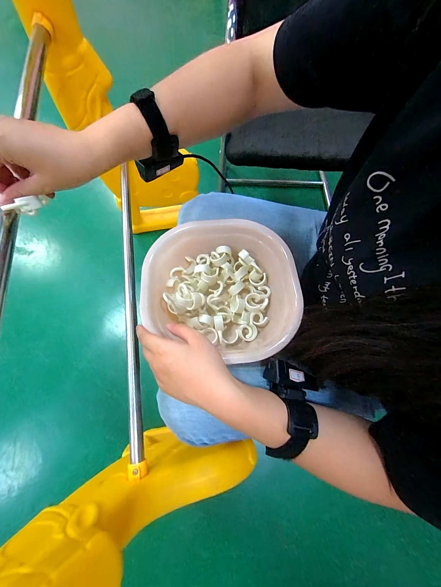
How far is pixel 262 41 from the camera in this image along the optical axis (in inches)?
9.75

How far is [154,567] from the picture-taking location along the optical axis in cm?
30.2

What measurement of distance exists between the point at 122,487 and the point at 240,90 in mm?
601

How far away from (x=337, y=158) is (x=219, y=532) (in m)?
0.817

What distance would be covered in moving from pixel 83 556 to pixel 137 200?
0.907 meters

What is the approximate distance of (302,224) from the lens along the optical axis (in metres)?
0.424

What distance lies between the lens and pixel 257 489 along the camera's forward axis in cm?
41.7

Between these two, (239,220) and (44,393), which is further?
(44,393)

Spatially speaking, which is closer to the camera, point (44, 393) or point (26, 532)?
point (26, 532)

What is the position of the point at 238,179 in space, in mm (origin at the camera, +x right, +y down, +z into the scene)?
(90, -557, 1069)

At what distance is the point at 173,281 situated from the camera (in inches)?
15.58

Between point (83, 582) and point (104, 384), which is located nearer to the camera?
point (83, 582)

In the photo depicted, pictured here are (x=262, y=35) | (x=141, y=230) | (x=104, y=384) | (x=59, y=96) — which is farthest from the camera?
(x=141, y=230)

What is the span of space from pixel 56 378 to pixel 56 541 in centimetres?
72.1

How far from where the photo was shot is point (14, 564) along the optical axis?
21.8cm

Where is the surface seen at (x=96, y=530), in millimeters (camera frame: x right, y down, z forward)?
(-142, 270, 251)

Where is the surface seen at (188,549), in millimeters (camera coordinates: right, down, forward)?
(-47, 371, 319)

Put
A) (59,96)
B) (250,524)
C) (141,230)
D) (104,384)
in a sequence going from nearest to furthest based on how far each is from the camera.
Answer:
(250,524)
(59,96)
(104,384)
(141,230)

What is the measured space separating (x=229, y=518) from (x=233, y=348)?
278 millimetres

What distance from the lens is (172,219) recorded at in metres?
1.006

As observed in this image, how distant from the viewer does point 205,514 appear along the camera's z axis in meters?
0.374

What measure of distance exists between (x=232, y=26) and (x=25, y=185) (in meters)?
0.551

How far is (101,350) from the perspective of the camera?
33.68 inches
